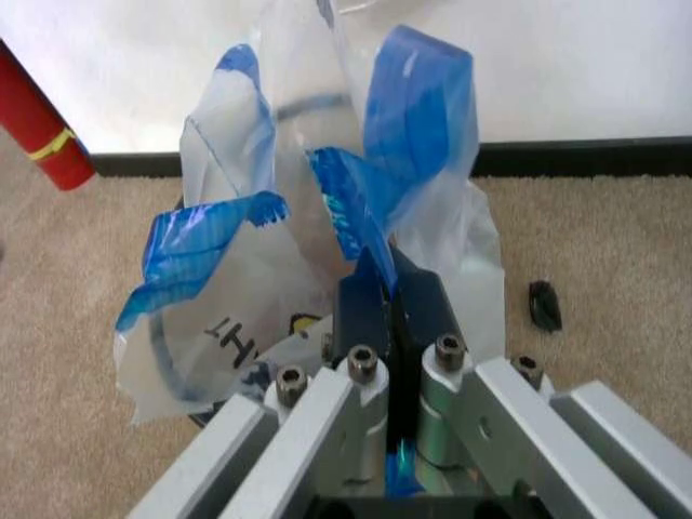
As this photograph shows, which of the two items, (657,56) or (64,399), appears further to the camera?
(64,399)

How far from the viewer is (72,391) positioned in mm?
559

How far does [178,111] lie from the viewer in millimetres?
648

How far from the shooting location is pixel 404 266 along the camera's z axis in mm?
123

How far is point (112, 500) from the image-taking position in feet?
1.511

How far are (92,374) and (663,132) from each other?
2.892 feet

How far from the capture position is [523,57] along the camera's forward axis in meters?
0.443

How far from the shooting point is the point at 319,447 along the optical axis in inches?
2.58

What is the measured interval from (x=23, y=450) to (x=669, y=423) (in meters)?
0.849

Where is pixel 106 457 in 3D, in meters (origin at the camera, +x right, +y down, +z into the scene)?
(-0.331, 0.206, 0.490)

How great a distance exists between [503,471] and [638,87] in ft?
1.743

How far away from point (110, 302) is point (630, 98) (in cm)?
84.0

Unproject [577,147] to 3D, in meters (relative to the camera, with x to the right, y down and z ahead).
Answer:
(0.340, -0.124, 0.498)

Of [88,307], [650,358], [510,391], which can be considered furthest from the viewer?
[88,307]

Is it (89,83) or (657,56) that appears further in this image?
(89,83)

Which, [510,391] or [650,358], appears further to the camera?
[650,358]

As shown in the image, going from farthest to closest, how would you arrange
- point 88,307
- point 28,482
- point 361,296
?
point 88,307 > point 28,482 > point 361,296

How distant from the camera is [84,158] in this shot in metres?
0.823

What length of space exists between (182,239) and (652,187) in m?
0.608

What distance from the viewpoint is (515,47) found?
1.434ft

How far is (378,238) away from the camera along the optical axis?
118mm

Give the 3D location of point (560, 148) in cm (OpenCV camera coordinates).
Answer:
(31.9, -12.5, 50.5)

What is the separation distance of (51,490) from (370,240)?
23.87 inches
